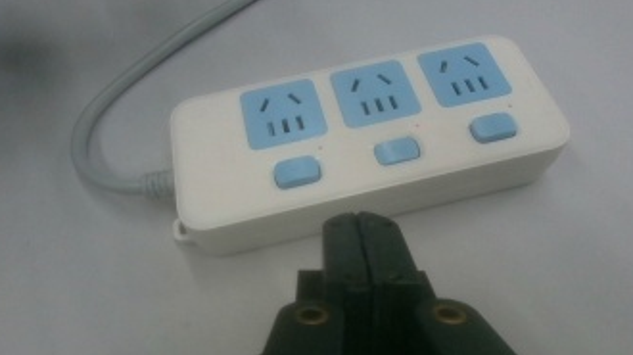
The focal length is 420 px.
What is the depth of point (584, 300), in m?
0.171
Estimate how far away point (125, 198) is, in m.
0.203
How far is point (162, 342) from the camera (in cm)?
17.1
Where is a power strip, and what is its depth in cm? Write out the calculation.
Location: (386, 137)
Endpoints: (176, 183), (552, 99)
Size in pixels = sqrt((552 - 176)^2 + (183 - 99)^2) = 385 px
Physical size: about 16.5 cm
Depth = focal length * physical size / size in pixels = 420 * 16.5 / 385 = 18.0 cm
